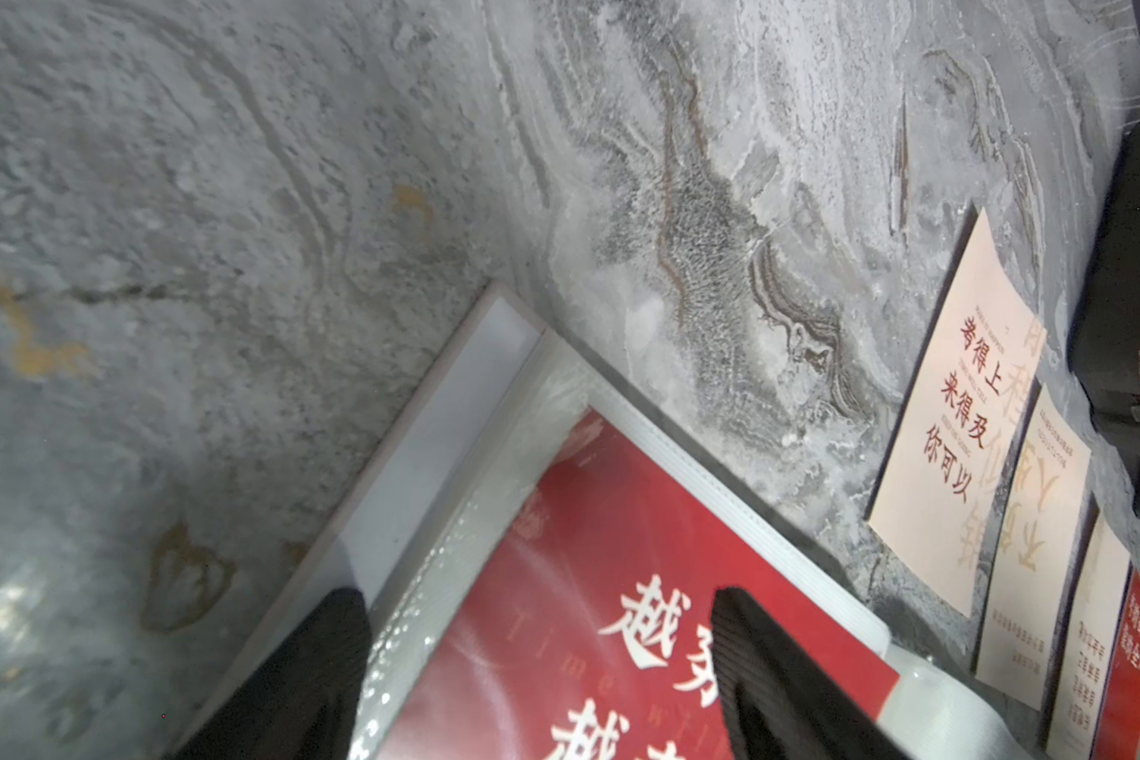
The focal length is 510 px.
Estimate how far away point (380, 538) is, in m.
0.098
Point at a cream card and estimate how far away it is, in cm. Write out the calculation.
Location: (975, 369)
Opposite edges: (917, 575), (1001, 265)
Size in pixels = √((1001 − 917)² + (575 − 265)²) = 321 px
Actual size ≈ 14.2 cm
Depth = focal length × actual size / size in pixels = 510 × 14.2 / 321 = 22.6 cm
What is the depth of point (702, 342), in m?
0.145
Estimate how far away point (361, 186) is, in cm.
9.8
